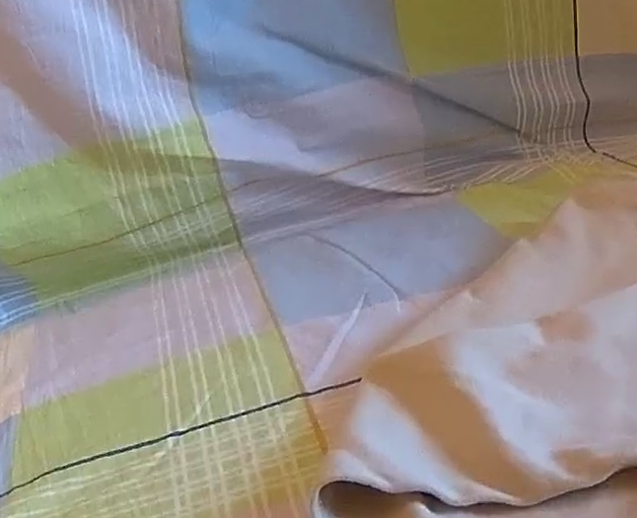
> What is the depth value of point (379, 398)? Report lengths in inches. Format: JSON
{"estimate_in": 13.2}
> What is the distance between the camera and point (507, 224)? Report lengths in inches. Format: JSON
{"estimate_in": 20.5}
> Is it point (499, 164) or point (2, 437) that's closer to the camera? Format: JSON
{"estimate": "point (2, 437)"}
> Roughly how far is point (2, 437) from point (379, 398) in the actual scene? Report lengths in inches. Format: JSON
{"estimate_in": 9.0}
